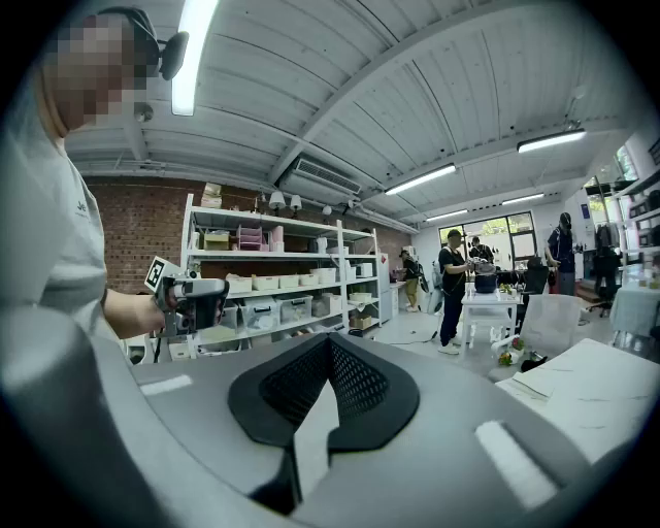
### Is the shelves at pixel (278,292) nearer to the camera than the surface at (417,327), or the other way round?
That's the shelves at pixel (278,292).

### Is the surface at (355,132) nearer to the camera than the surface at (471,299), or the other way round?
That's the surface at (471,299).

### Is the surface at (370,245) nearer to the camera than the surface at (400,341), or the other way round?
That's the surface at (400,341).

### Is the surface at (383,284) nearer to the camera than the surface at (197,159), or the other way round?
That's the surface at (197,159).

